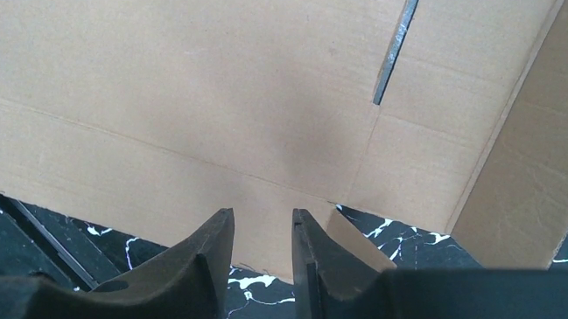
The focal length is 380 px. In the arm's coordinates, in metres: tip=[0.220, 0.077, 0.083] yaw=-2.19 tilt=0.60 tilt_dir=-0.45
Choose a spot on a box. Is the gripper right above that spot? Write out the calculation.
Box: pixel (171, 72)
Spot straight below the gripper: (278, 168)
Offset right in the picture ≈ -0.059 m
Offset up in the picture ≈ 0.053 m
Picture right, in the arm's axes = (cos(yaw), sin(yaw)) = (cos(-2.19), sin(-2.19)) = (-0.580, -0.814)
Picture up, in the arm's axes = (-sin(yaw), cos(yaw)) = (0.814, -0.580)
Move = offset right × picture right + offset up × picture up = -0.059 × (-0.580, -0.814) + 0.053 × (0.814, -0.580) = (0.077, 0.017) m
Goal = tip + move = (0.220, 0.077) + (0.077, 0.017) = (0.297, 0.094) m
Length of the move = √(0.077² + 0.017²) = 0.079 m
Lined up (within 0.02 m)? 0.079 ≥ 0.02, so no
